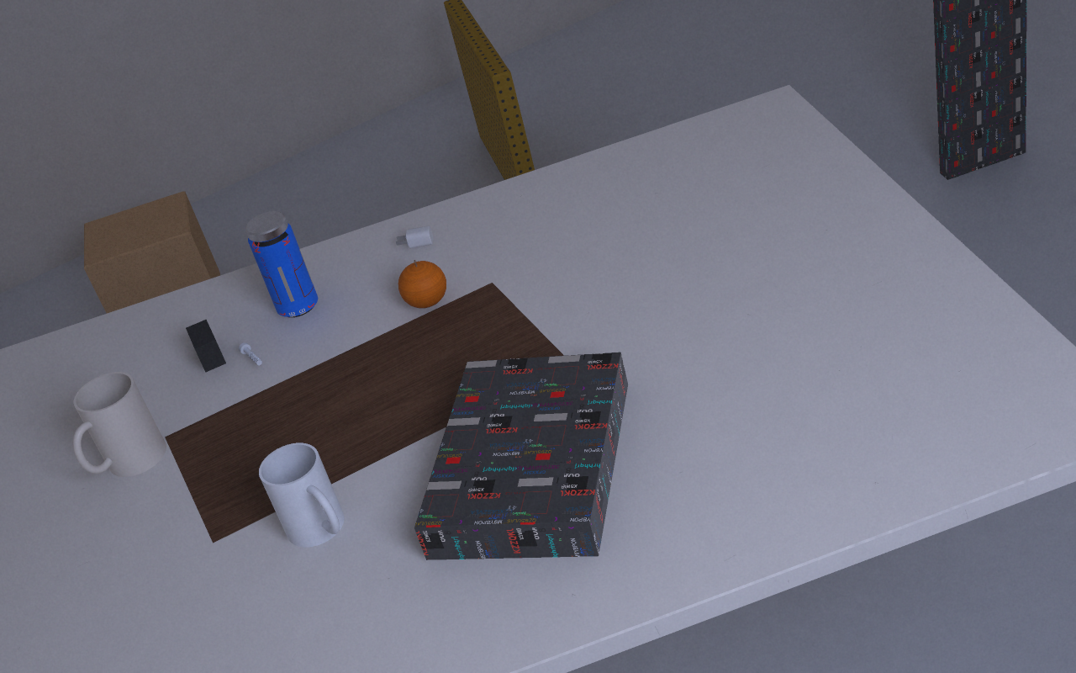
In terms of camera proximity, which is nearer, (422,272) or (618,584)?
(618,584)

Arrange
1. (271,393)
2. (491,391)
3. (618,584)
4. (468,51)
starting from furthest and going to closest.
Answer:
(468,51)
(271,393)
(491,391)
(618,584)

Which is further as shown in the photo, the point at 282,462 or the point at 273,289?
the point at 273,289

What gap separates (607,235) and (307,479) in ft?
2.09

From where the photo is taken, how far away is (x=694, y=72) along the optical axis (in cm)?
414.1

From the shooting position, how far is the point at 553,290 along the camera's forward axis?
6.065ft

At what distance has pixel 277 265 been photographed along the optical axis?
6.142ft

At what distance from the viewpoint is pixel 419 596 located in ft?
4.75

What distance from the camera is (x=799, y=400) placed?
1.57 meters

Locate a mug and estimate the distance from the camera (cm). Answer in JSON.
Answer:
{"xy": [303, 498], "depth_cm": 150.3}

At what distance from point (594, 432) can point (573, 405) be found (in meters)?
0.06

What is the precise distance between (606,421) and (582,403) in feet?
0.15

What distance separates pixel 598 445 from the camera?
1.50 meters

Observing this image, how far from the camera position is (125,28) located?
3.83 meters

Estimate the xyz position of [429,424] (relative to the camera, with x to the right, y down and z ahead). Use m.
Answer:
(-0.136, 0.109, 1.676)

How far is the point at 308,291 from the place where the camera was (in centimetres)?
192.0

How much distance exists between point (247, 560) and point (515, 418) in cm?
34.9

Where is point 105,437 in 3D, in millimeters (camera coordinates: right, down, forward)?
(-541, 127, 1682)
